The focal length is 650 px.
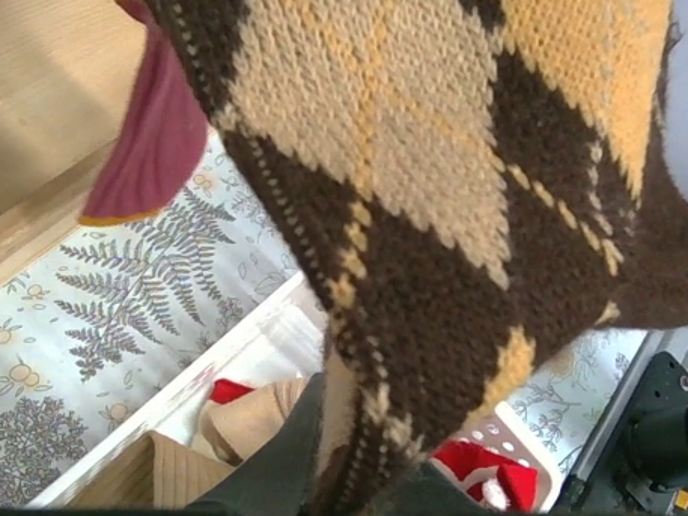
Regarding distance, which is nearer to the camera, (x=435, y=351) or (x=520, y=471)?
(x=435, y=351)

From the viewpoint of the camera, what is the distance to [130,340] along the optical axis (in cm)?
40.7

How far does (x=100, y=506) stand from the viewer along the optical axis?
34.0cm

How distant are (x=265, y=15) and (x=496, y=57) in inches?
0.98

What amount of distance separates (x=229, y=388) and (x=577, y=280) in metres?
0.359

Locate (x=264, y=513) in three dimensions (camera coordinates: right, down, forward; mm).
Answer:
(-9, 28, 69)

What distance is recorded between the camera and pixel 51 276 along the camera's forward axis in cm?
40.4

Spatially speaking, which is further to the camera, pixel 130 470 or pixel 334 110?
pixel 130 470

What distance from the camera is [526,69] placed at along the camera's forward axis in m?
0.072

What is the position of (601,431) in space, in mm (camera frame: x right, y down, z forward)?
(217, 146, 530)

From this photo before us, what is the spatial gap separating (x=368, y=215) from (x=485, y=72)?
0.071ft

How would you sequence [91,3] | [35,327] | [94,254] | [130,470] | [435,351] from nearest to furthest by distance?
[435,351], [130,470], [35,327], [94,254], [91,3]

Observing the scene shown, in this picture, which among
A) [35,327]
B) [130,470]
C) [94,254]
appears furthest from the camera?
[94,254]

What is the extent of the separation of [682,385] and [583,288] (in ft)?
1.957

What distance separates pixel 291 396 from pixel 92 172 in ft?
0.590

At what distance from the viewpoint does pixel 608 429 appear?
1.746ft

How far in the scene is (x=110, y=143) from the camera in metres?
0.418

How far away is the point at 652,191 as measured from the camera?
81 mm

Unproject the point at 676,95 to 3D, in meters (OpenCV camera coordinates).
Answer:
(0.346, -0.168, 0.676)

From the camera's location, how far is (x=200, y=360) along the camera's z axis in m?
0.335

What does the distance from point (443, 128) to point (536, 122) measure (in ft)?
0.037

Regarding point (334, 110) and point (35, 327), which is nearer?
point (334, 110)

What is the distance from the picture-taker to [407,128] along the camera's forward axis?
0.217ft
